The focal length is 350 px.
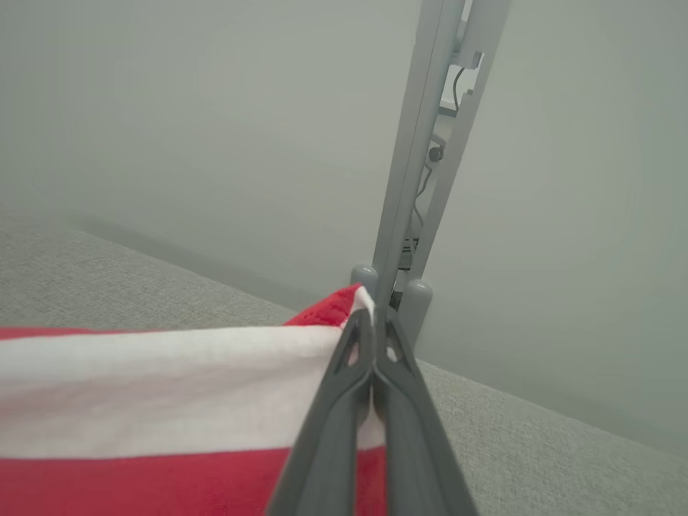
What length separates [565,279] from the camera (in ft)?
1.250

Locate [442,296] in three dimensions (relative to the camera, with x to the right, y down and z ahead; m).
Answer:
(0.133, 0.052, 0.467)

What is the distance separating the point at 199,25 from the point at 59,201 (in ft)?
1.309

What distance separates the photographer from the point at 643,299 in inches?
13.72

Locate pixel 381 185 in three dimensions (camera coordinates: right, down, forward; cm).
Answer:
(4.5, -8.6, 43.1)

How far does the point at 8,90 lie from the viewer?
2.173 ft

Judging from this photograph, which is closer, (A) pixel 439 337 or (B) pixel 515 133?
(B) pixel 515 133

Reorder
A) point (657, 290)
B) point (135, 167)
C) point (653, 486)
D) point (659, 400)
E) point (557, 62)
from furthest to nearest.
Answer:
1. point (135, 167)
2. point (659, 400)
3. point (657, 290)
4. point (557, 62)
5. point (653, 486)

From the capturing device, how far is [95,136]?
2.023 feet

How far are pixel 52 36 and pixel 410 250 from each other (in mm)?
619

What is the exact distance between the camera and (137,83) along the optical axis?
0.526 m

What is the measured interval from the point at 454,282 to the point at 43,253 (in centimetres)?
40.0

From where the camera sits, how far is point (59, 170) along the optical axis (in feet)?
2.088

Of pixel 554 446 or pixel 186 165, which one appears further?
pixel 186 165

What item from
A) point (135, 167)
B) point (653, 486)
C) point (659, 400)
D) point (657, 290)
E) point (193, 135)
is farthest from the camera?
point (135, 167)

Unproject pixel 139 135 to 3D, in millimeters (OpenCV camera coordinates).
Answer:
(-314, -188, 575)

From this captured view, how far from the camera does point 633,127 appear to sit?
11.55 inches

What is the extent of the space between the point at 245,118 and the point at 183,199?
20.3cm

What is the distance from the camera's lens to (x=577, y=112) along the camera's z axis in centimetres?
31.0

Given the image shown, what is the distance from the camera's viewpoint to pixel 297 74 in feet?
1.354

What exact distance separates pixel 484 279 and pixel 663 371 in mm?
231

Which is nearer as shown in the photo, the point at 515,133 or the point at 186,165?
the point at 515,133

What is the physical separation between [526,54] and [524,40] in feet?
0.036
